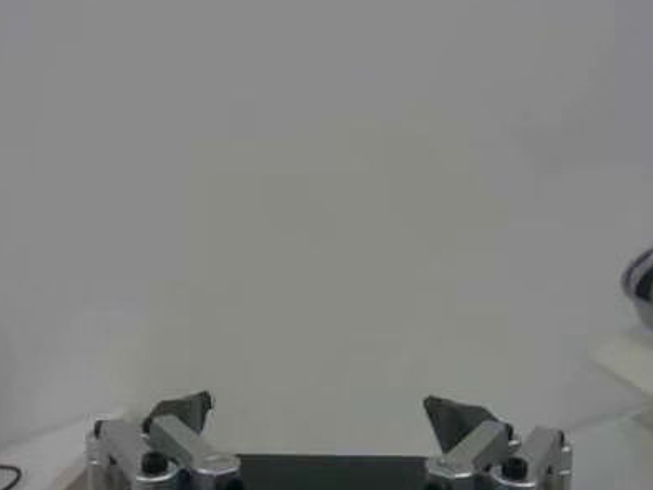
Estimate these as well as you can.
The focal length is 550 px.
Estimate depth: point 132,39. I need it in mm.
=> 671 mm
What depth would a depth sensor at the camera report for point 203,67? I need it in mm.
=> 666 mm
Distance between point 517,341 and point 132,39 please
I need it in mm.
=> 593 mm
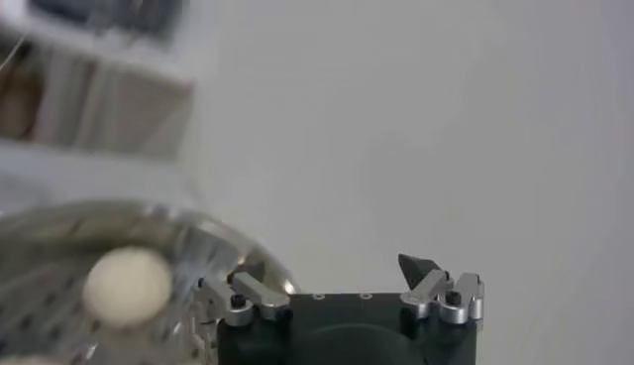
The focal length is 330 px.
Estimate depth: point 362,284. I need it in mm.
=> 494 mm
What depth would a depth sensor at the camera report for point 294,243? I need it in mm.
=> 584 mm
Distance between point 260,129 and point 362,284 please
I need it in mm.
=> 366 mm
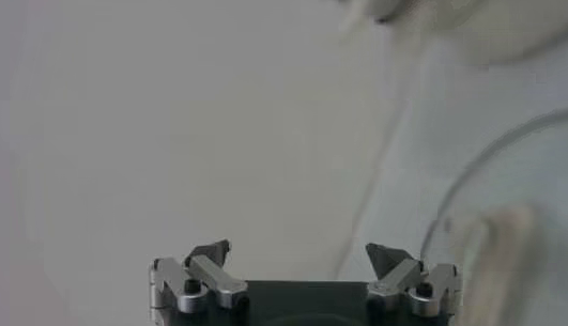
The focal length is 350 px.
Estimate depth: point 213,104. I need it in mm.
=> 568 mm
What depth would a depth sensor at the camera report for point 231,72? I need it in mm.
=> 567 mm
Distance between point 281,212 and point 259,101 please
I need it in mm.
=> 189 mm
